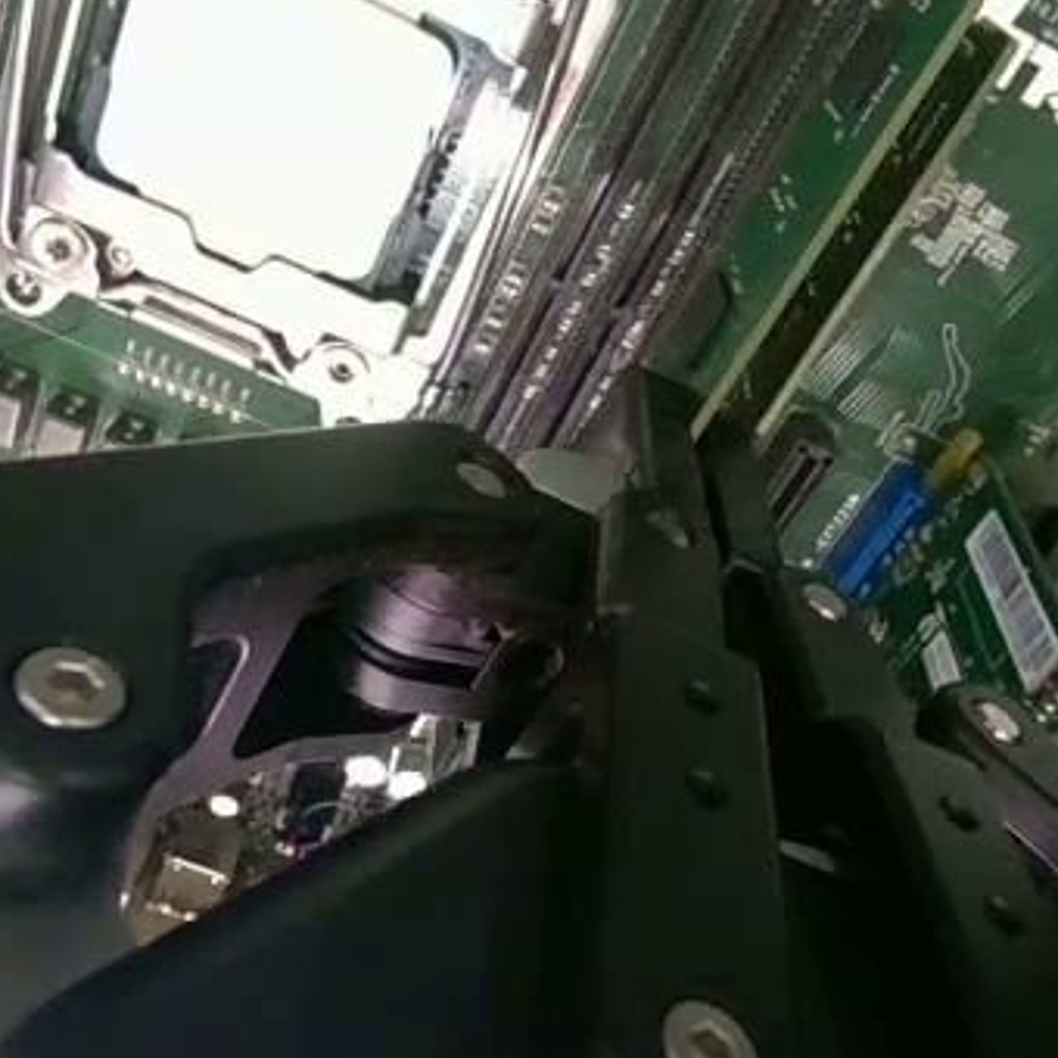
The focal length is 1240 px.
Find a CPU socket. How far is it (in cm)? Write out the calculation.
Pixel: (312, 26)
Edge pixels: (8, 55), (553, 131)
Apparent span = √((553 - 8)² + (131 - 55)²) = 550 px
Actual span ≈ 7.8 cm
Depth = focal length · actual span / apparent span = 1240 · 7.8 / 550 = 17.6 cm
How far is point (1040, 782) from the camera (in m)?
0.113
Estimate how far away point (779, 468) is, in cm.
19.9
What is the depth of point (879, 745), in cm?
10.1
